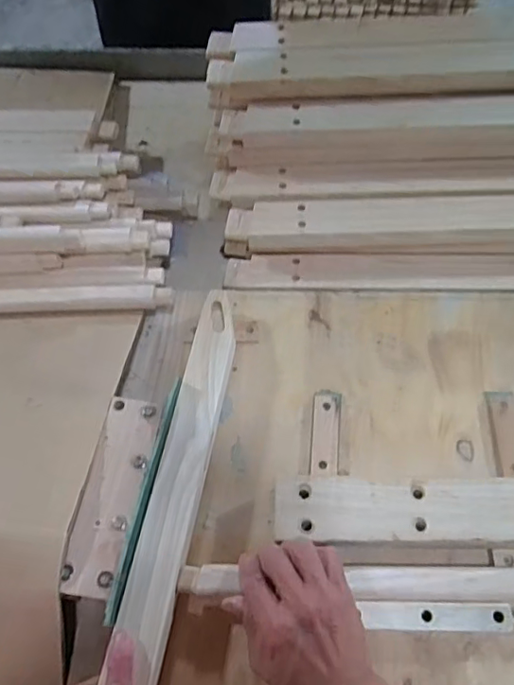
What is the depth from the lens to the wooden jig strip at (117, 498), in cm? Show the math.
Edges: (139, 398), (78, 597)
Actual size across the view ≈ 18.5 cm
Size in pixels = sqrt((139 - 78)^2 + (597 - 398)^2) = 208 px
Focal length ≈ 540 px
Distance = focal length * actual size / size in pixels = 540 * 18.5 / 208 = 48.0 cm
